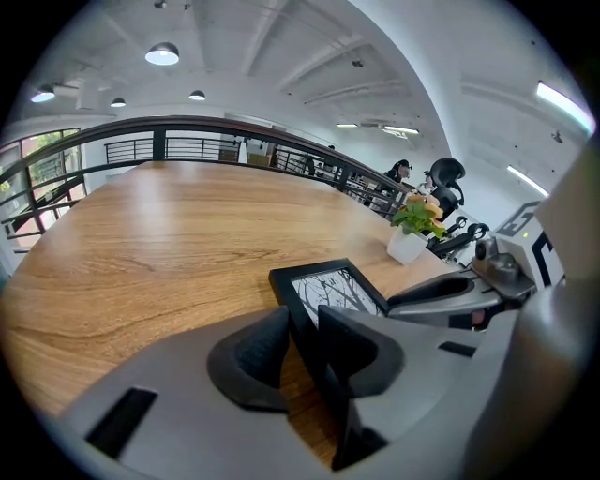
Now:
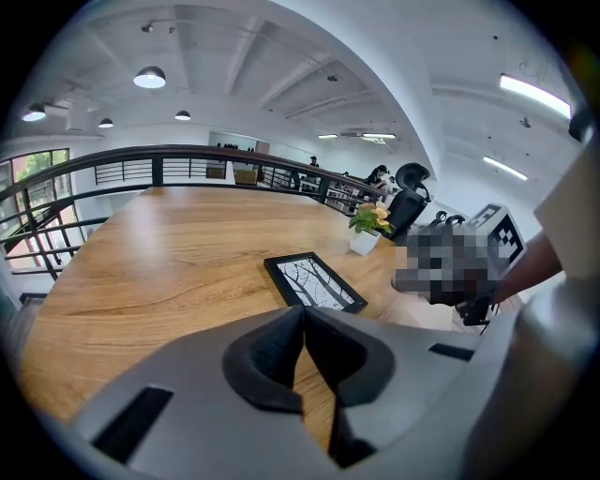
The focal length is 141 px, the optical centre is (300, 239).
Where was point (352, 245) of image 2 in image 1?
[390, 249]
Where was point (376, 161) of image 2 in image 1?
[396, 156]
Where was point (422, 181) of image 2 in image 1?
[456, 180]
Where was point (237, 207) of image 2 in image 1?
[242, 186]
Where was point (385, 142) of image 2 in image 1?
[407, 137]
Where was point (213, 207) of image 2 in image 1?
[211, 184]
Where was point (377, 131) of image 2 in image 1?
[399, 125]
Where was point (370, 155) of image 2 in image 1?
[390, 149]
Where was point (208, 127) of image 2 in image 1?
[223, 109]
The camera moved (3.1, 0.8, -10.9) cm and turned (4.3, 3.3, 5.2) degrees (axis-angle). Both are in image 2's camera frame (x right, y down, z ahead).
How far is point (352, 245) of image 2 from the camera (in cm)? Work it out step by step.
In image 1: (390, 249)
Lens distortion: too large to triangulate
Depth ~ 39.1 cm
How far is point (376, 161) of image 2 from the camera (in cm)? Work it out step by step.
In image 1: (396, 156)
Lens distortion: too large to triangulate
Depth ~ 443.9 cm
